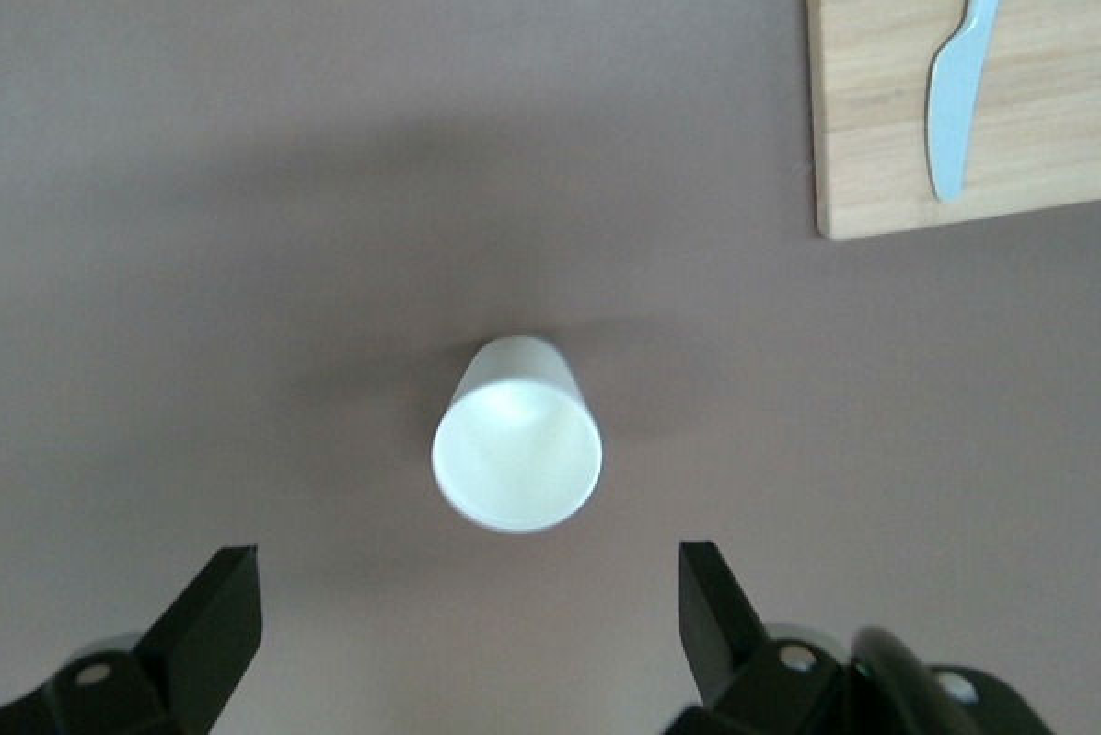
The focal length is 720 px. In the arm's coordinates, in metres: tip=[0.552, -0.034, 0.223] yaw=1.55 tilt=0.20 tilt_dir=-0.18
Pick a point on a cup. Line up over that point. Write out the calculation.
Cup: at (518, 439)
Spot straight below the gripper: (504, 276)
Gap right in the picture ≈ 0.007 m
Gap up in the picture ≈ -0.083 m
Picture right, in the arm's axes = (cos(yaw), sin(yaw)) = (cos(1.55), sin(1.55)) = (0.021, 1.000)
Picture up, in the arm's axes = (-sin(yaw), cos(yaw)) = (-1.000, 0.021)
Move = gap right × picture right + gap up × picture up = 0.007 × (0.021, 1.000) + (-0.083) × (-1.000, 0.021) = (0.083, 0.005) m
Target = tip + move = (0.552, -0.034) + (0.083, 0.005) = (0.635, -0.029) m
Length of the move = √(0.083² + 0.005²) = 0.083 m
Already lined up (within 0.02 m)? 0.083 ≥ 0.02, so no
